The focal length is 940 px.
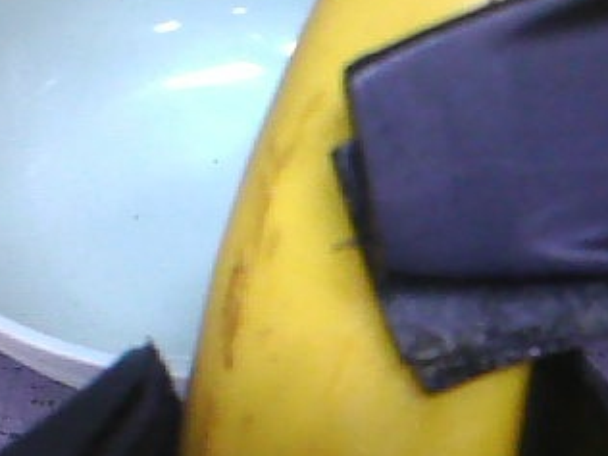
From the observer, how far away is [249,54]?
1.164ft

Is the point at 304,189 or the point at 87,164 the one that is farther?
the point at 87,164

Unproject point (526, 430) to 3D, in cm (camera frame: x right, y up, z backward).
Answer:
(2.9, -2.6, -12.1)

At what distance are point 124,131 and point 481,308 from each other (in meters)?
0.26

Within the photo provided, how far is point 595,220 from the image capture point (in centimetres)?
8.5

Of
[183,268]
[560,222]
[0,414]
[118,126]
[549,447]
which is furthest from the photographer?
[118,126]

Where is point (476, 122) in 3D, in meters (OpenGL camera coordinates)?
(0.016, 0.010, -0.084)

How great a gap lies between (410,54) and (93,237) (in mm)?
246

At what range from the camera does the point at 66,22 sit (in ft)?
1.08

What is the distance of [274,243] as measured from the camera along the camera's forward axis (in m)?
0.10

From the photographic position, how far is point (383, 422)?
9.4cm

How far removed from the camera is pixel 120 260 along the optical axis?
314mm

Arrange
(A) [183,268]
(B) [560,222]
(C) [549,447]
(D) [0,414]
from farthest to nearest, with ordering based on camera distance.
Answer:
(A) [183,268] → (D) [0,414] → (C) [549,447] → (B) [560,222]

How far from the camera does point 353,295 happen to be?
95mm

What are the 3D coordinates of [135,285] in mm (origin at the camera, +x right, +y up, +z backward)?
(-54, -19, -310)

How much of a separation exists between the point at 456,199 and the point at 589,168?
0.49 inches

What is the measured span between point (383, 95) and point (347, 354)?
1.05 inches

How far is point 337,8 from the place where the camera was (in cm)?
10.2

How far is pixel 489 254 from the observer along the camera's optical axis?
0.281ft

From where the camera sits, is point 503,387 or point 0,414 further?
point 0,414

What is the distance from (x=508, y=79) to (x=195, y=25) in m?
0.28

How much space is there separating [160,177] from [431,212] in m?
0.26

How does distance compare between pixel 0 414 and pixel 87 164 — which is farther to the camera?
pixel 87 164
